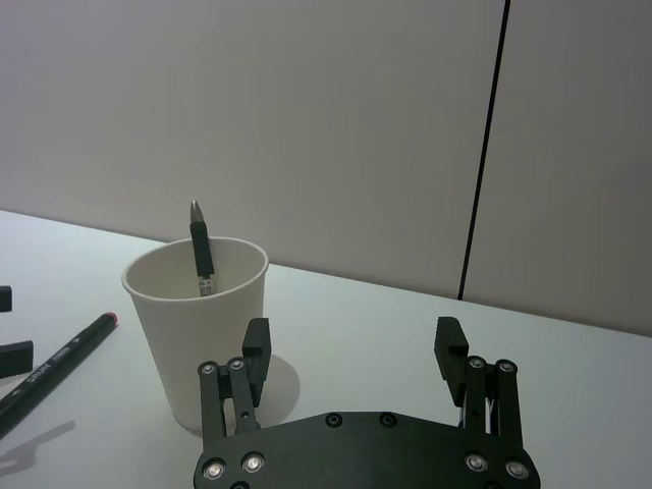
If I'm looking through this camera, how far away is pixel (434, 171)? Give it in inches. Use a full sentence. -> The estimated depth of pixel (434, 171) from the camera is 15.6 inches.
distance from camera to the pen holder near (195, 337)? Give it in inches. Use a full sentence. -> The camera is separated from the pen holder near (195, 337) by 9.0 inches.
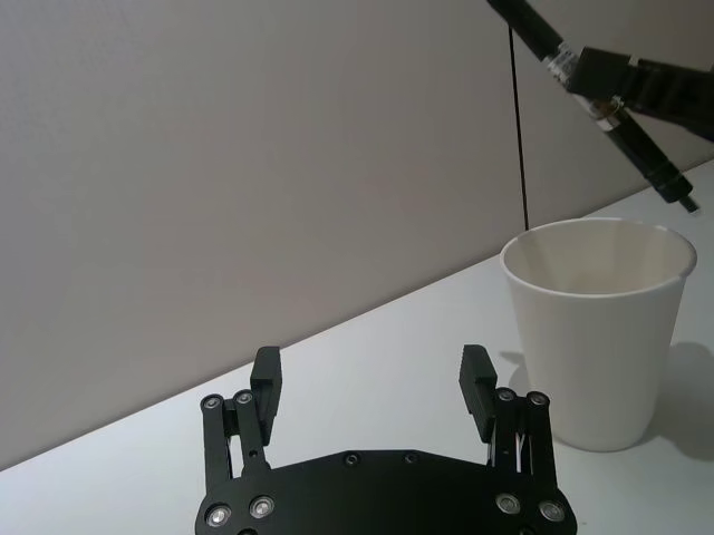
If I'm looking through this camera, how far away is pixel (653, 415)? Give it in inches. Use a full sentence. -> The estimated depth of pixel (653, 415) from the camera is 10.1 inches.
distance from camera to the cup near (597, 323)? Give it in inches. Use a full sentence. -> The camera is separated from the cup near (597, 323) by 7.7 inches.
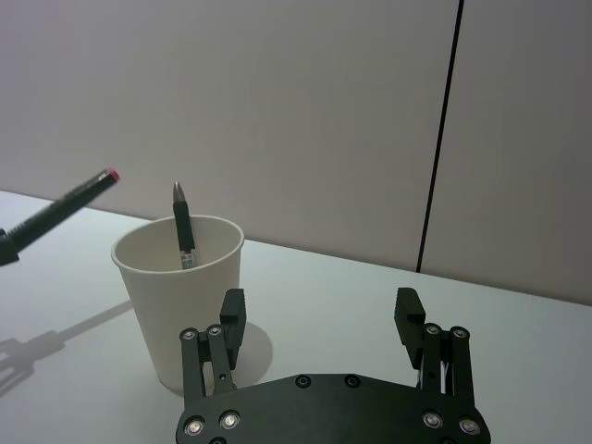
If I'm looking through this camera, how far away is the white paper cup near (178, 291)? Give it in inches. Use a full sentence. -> The estimated depth of the white paper cup near (178, 291) from the camera is 8.7 inches.
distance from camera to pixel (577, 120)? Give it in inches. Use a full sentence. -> The camera is separated from pixel (577, 120) by 12.8 inches.
